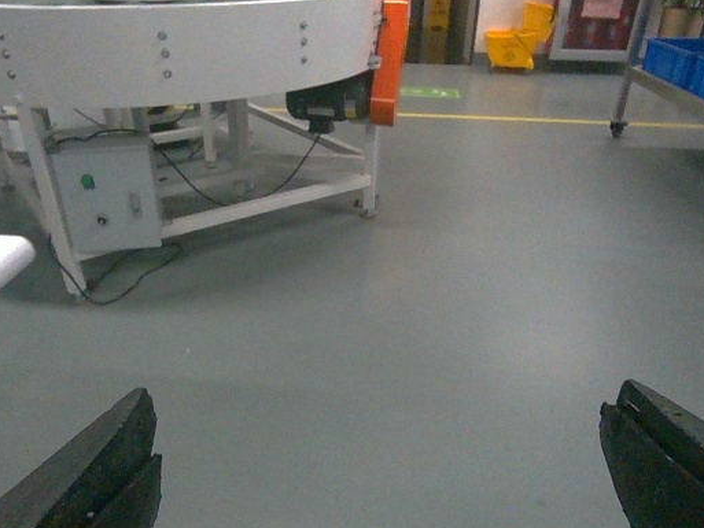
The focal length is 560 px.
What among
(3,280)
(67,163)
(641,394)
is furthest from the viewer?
(67,163)

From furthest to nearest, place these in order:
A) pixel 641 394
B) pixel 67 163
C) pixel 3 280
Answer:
pixel 67 163
pixel 3 280
pixel 641 394

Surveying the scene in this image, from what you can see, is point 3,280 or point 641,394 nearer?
point 641,394

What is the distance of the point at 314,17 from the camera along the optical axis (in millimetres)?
1550

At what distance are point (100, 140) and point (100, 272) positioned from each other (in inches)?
20.92

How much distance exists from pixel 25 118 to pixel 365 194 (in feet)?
4.025

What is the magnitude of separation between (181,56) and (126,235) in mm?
563

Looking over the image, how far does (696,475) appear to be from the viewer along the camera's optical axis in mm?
81

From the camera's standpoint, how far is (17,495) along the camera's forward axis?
71 mm

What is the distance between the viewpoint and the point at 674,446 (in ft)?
0.277

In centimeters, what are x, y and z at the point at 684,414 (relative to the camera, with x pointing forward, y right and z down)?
(8.7, 5.2, 2.4)

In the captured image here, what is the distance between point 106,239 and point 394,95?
3.402 ft

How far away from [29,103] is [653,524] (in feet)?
5.318

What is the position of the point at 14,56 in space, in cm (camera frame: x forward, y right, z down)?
(132.6, -82.2, -50.6)

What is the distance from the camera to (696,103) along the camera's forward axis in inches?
96.12

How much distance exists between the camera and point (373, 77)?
189.3 centimetres

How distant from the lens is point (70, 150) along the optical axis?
4.895 feet

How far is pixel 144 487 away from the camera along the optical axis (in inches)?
3.76

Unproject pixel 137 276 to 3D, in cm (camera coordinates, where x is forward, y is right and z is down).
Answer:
(186.7, -72.8, 4.2)

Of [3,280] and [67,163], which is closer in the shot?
[3,280]

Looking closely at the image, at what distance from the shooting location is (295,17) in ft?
4.937

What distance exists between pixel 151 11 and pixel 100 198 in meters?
0.543
